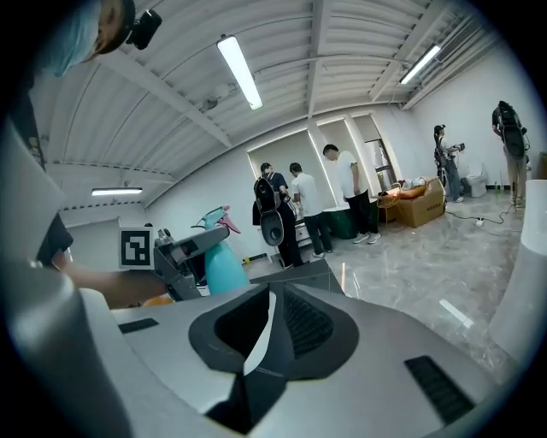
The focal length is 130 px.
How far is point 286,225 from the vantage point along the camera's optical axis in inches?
71.74

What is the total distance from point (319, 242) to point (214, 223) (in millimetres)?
2038

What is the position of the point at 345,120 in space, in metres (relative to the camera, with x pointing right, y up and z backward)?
(1.791, 2.500, -2.545)

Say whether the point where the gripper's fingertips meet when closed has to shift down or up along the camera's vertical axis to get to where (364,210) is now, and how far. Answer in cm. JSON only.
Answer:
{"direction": "up", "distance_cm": 19.7}

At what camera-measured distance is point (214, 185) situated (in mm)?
3072

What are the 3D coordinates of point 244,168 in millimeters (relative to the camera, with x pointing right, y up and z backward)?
(-724, 1240, -2969)

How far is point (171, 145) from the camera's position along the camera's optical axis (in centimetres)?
195.8

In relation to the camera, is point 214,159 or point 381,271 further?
point 214,159

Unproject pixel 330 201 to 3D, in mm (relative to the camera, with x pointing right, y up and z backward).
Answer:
(1334, 425, -2943)

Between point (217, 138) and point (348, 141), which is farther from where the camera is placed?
point (348, 141)

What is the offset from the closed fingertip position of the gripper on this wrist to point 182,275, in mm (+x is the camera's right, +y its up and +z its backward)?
(-151, -43, -78)

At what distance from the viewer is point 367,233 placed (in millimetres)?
1977

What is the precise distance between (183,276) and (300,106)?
11.295 feet

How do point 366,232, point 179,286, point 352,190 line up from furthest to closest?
point 366,232 → point 352,190 → point 179,286

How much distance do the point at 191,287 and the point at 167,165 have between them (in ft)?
11.87

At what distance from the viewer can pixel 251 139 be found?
287.1cm

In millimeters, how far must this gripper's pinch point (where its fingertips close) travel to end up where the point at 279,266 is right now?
2430

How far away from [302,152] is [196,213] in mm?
3184

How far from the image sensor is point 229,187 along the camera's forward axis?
3.05 meters

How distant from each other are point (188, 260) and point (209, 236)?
0.218ft

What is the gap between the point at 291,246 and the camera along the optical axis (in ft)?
6.21

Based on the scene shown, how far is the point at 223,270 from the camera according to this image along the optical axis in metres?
0.22

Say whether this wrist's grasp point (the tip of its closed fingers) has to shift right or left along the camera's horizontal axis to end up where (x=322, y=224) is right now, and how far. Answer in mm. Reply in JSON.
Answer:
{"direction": "right", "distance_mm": 790}

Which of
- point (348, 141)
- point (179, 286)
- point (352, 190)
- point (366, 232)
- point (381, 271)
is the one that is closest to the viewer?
point (179, 286)

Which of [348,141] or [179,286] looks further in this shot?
[348,141]

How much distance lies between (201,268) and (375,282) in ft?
5.12

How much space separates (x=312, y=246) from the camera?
2.59 meters
